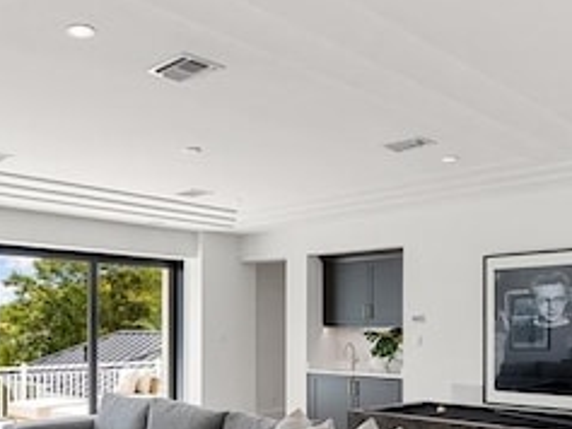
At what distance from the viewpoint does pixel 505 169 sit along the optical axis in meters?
5.65

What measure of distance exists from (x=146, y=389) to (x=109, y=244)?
186 cm

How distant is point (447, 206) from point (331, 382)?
2.35m

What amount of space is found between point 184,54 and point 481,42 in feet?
4.11

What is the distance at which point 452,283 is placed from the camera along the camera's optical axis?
22.3 feet

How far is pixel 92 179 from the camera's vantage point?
5488mm

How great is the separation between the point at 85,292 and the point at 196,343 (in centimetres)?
154

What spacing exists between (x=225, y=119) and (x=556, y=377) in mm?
3744

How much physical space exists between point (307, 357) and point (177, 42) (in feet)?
18.1

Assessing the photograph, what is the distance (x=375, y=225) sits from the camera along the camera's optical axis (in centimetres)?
745

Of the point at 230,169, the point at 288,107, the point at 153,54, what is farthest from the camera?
the point at 230,169

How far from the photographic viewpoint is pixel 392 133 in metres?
4.59

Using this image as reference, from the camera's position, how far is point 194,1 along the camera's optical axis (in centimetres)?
267

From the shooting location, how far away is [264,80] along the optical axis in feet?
11.6

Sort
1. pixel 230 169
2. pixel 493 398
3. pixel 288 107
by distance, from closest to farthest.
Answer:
pixel 288 107 < pixel 230 169 < pixel 493 398

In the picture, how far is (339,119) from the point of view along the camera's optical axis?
423 cm

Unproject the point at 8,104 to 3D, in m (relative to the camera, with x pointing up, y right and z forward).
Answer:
(0.59, -1.50, 3.65)

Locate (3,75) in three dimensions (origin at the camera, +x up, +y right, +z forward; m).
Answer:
(0.66, -1.35, 3.26)

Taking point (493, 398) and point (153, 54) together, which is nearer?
point (153, 54)

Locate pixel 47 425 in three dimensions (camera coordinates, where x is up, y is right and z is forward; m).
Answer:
(-1.45, -1.65, 4.42)

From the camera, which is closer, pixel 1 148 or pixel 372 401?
pixel 1 148

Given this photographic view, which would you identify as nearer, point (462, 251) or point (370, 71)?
point (370, 71)

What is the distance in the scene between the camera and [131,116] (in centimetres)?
397
